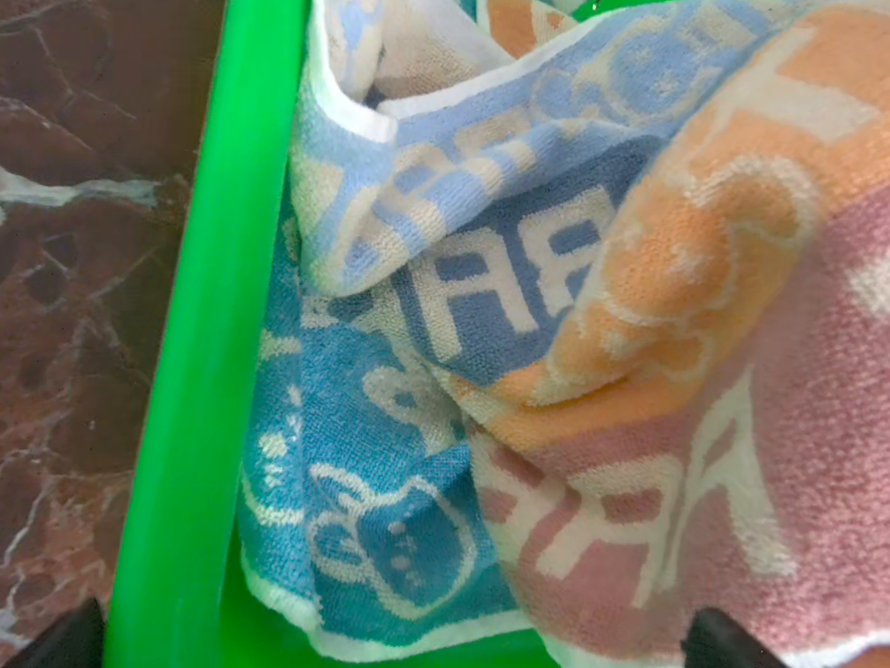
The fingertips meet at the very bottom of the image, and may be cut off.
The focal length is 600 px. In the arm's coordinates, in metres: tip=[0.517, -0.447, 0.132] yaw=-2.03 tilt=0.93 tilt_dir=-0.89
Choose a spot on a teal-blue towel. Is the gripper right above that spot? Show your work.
Teal-blue towel: at (375, 511)
Where the gripper would land: (211, 596)
Offset right in the picture ~ 0.030 m
Offset up in the picture ~ 0.021 m
Picture right, in the arm's axes = (cos(yaw), sin(yaw)) = (cos(-2.03), sin(-2.03)) = (-0.443, -0.896)
Picture up, in the arm's axes = (-sin(yaw), cos(yaw)) = (0.896, -0.443)
Move = offset right * picture right + offset up * picture up = 0.030 * (-0.443, -0.896) + 0.021 * (0.896, -0.443) = (0.006, -0.036) m
Target = tip + move = (0.517, -0.447) + (0.006, -0.036) = (0.523, -0.483) m
Distance to move = sqrt(0.006**2 + (-0.036)**2) = 0.036 m
Lined up (within 0.02 m)? 0.036 >= 0.02, so no
